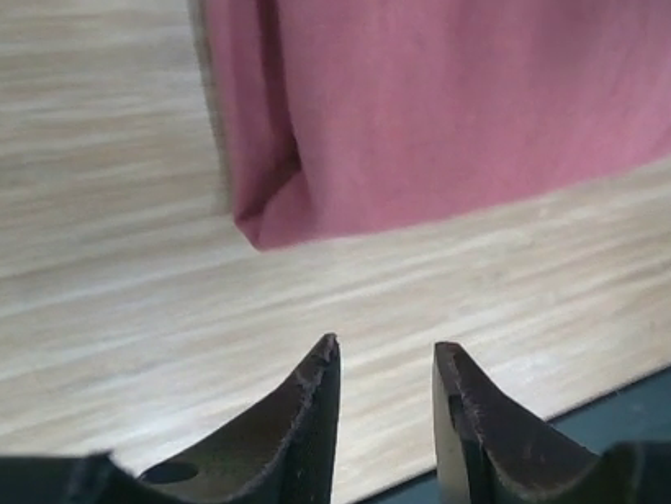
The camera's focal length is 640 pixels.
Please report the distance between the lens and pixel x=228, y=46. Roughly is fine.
16 centimeters
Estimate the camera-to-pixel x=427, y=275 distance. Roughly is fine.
22 centimeters
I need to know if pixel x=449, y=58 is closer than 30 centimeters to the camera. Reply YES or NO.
YES
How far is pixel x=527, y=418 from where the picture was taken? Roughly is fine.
9 centimeters
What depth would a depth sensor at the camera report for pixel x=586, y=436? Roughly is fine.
30 centimeters
